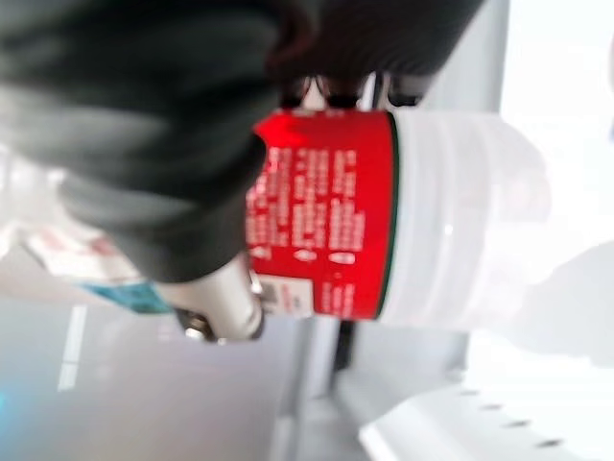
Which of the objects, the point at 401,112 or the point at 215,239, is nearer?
the point at 215,239

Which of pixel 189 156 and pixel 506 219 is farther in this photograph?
pixel 506 219

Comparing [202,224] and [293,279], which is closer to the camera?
[202,224]

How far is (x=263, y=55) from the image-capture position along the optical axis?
0.05 meters

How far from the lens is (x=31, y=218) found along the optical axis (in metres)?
0.10

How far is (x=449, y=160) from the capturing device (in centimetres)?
8.9

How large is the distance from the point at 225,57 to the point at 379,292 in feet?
0.26

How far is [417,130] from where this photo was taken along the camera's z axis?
93 millimetres

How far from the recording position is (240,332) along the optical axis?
97 millimetres

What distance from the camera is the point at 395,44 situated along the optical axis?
0.06m

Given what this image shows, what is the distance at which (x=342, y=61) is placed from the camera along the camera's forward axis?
0.07m

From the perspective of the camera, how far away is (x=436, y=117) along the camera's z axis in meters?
0.10

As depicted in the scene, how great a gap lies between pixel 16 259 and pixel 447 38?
0.20 m

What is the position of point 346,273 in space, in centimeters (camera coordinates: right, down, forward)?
(1.7, 0.9, 9.6)

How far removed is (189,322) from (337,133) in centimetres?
7.2

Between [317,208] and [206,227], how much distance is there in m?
0.04

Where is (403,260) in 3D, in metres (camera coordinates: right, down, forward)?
(0.033, 0.005, 0.092)

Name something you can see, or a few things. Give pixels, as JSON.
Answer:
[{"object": "label", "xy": [326, 216]}]
